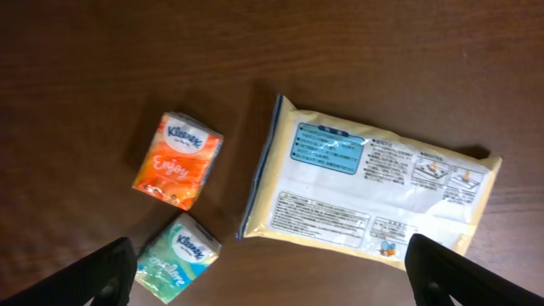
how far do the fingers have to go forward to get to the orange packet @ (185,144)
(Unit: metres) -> Approx. 0.142m.
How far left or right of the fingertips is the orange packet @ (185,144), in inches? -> Just about 2.9in left.
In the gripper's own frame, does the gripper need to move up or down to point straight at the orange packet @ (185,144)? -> Move the gripper down.
